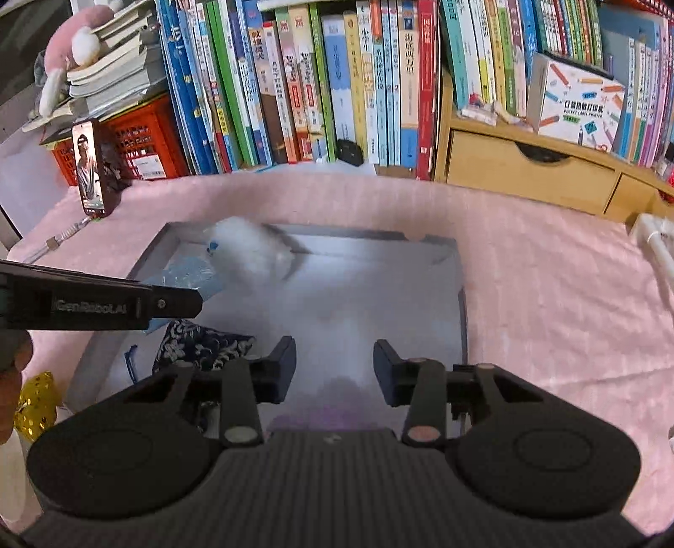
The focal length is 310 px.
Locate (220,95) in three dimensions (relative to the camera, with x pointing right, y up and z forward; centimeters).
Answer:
(-15.5, 23.8, 36.6)

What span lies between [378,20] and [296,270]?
0.982 feet

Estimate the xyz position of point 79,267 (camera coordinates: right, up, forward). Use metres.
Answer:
(-0.355, 0.002, 0.334)

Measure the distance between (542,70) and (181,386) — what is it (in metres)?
0.418

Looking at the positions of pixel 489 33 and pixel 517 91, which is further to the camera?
pixel 517 91

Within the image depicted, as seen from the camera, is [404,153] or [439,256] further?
[404,153]

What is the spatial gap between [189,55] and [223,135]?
13.5 cm

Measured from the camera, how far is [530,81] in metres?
0.288

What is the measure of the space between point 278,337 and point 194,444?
196mm

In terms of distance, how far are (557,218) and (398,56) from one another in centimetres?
27.6

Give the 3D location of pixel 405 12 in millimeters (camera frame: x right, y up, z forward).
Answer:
(81, 287, 259)

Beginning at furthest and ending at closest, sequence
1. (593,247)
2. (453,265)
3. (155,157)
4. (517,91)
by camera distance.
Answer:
(155,157)
(517,91)
(593,247)
(453,265)

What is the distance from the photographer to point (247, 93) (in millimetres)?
372

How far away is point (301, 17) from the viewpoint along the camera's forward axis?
0.283 meters

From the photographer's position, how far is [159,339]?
0.249 metres

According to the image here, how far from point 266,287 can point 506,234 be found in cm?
25.7

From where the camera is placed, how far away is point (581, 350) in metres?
0.205

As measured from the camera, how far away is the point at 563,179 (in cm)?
30.2

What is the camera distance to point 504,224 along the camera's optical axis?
12.38 inches

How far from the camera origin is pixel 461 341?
0.663 feet

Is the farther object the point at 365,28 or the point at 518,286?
the point at 365,28

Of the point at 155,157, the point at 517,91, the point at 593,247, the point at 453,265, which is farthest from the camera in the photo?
the point at 155,157

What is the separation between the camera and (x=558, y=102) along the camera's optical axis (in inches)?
9.95
